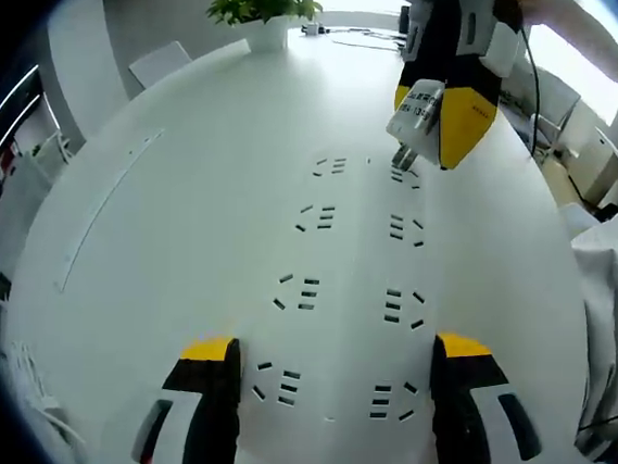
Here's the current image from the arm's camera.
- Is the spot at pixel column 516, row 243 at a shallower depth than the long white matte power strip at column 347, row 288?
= no
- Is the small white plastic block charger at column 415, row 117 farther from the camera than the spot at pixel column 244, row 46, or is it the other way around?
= spot at pixel column 244, row 46
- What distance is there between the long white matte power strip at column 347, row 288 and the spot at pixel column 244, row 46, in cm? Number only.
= 111.1
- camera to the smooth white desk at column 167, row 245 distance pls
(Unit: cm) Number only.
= 16.9
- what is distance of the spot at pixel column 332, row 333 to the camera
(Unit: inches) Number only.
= 3.7
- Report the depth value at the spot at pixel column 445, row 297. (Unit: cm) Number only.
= 12.3
